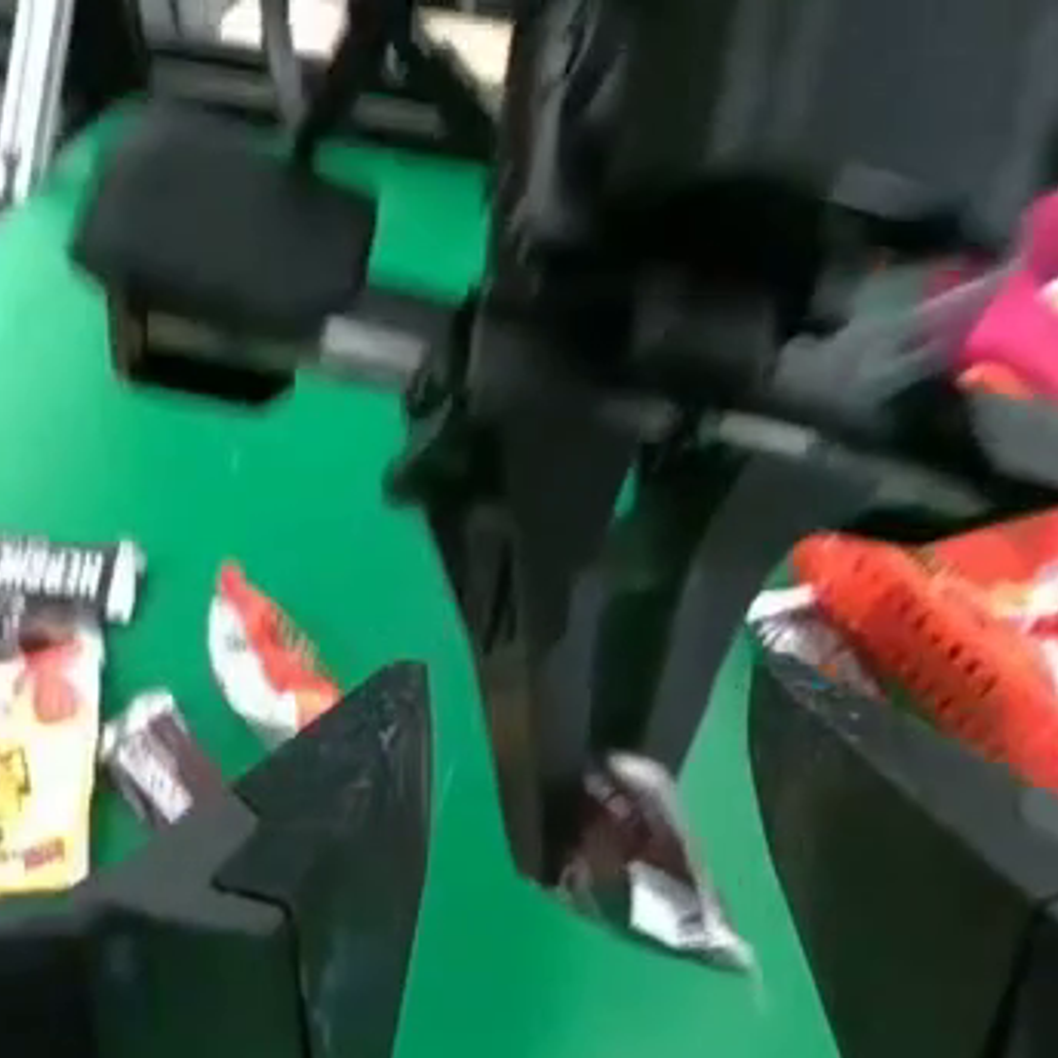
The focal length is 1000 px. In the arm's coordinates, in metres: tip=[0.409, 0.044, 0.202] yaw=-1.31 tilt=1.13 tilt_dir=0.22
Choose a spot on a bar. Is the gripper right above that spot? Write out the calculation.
Bar: at (644, 856)
Where the gripper would land: below the picture
Error right in the picture ~ 0.017 m
Error up in the picture ~ 0.011 m
Picture right, in the arm's axes = (cos(yaw), sin(yaw)) = (cos(-1.31), sin(-1.31)) = (0.258, -0.966)
Picture up, in the arm's axes = (-sin(yaw), cos(yaw)) = (0.966, 0.258)
Move = error right * picture right + error up * picture up = 0.017 * (0.258, -0.966) + 0.011 * (0.966, 0.258) = (0.015, -0.014) m
Target = tip + move = (0.409, 0.044) + (0.015, -0.014) = (0.424, 0.030) m
Distance to move = sqrt(0.015**2 + (-0.014)**2) = 0.021 m
Lined up (within 0.02 m)? 0.021 >= 0.02, so no
